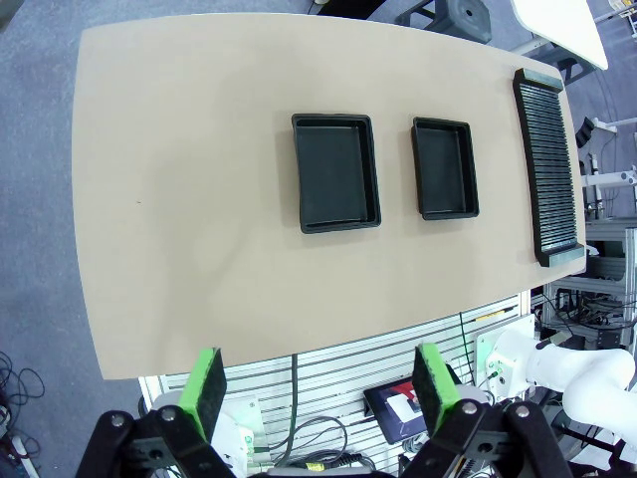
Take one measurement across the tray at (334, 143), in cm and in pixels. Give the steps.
Actual span ≈ 12.7 cm
Edges: (299, 174), (374, 166)
Span in the image = sqrt((374 - 299)^2 + (174 - 166)^2) = 75 px
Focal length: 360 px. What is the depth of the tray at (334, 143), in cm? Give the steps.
Distance = focal length * actual span / span in the image = 360 * 12.7 / 75 = 61.0 cm
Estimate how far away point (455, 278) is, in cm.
68.2
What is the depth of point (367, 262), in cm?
61.9
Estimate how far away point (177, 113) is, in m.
0.508
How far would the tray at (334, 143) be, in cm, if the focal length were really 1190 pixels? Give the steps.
Distance = focal length * actual span / span in the image = 1190 * 12.7 / 75 = 201.5 cm
